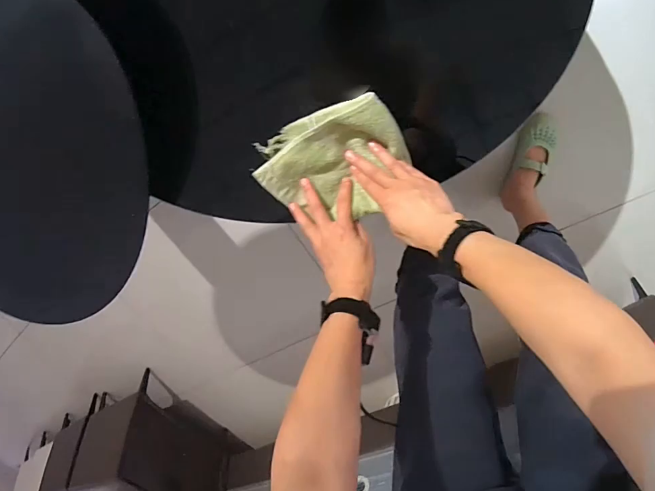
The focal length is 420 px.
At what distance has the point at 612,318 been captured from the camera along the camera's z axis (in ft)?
0.744

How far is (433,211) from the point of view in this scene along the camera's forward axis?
1.462 ft

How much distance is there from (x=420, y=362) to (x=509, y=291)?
311 mm

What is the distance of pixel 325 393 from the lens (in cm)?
35.6

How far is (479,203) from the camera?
3.360 ft

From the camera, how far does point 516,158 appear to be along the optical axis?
86.8 centimetres

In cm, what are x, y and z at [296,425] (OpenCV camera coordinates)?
(-3.1, 15.2, 33.1)

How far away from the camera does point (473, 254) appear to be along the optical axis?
0.361 m

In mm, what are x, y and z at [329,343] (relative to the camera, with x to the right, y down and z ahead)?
(1, 99, 414)

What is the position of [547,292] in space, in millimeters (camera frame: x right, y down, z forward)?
(163, 32, 278)

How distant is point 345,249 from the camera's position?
1.653 ft

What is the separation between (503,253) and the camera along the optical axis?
33.6 centimetres

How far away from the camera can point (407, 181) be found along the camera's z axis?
1.599ft
